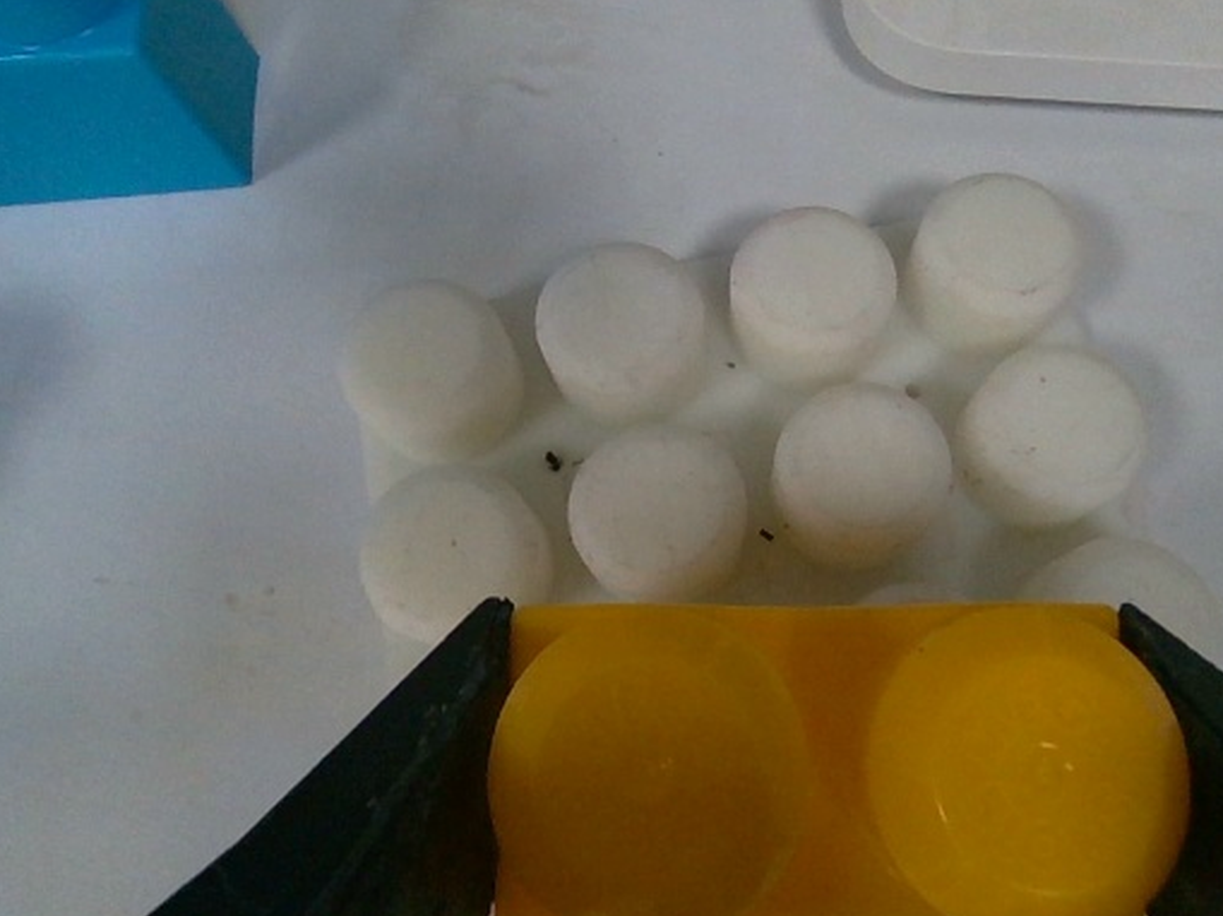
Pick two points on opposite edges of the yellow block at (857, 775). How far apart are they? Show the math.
Actual size: about 5.5 cm
Edge pixels: (491, 775), (1185, 775)
Size in the image = 1185 - 491 = 694 px
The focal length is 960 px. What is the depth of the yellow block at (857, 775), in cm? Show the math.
Distance = focal length * actual size / size in the image = 960 * 5.5 / 694 = 7.6 cm
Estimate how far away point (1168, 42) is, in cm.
17.8
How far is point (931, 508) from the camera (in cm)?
13.9
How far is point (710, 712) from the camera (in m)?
0.075
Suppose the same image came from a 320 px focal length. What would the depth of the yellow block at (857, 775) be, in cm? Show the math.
Distance = focal length * actual size / size in the image = 320 * 5.5 / 694 = 2.5 cm
